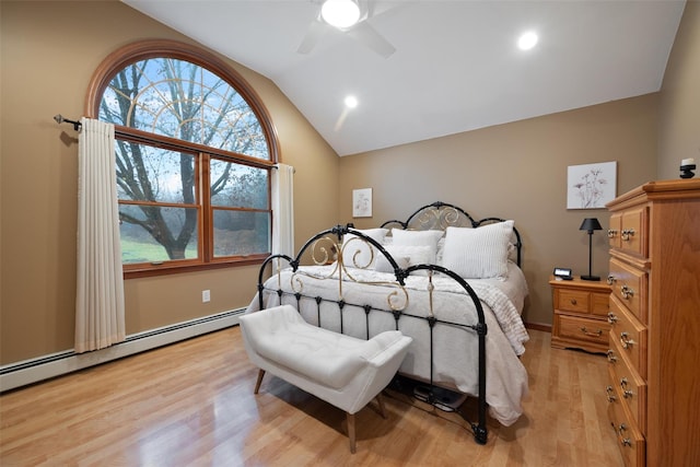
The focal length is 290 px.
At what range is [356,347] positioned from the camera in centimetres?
168

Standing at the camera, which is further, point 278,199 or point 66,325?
point 278,199

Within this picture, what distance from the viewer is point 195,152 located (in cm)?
301

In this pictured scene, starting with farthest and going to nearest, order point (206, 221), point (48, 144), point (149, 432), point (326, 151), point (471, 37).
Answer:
point (326, 151), point (206, 221), point (471, 37), point (48, 144), point (149, 432)

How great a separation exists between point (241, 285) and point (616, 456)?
334cm

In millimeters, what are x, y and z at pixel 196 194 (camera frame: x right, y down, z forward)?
(-1640, -420, 3049)

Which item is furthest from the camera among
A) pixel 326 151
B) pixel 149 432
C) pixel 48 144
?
pixel 326 151

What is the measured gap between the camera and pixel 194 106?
3.05 metres

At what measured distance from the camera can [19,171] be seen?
2.02 metres

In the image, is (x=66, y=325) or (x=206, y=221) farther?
(x=206, y=221)

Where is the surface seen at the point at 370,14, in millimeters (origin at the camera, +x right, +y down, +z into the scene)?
(151, -1632, 2131)

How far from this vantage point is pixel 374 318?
1845mm

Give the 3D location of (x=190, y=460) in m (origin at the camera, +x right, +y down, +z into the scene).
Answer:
(-0.76, 1.09, 1.37)

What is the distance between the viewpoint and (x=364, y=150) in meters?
4.37

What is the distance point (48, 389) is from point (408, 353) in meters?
2.52

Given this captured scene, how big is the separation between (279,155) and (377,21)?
73.2 inches

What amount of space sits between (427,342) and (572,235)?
2.29 m

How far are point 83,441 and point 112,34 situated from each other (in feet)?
9.82

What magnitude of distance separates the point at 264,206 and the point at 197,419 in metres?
2.53

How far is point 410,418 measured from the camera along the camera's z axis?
1672mm

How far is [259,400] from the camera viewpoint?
6.07ft

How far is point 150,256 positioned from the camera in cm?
273
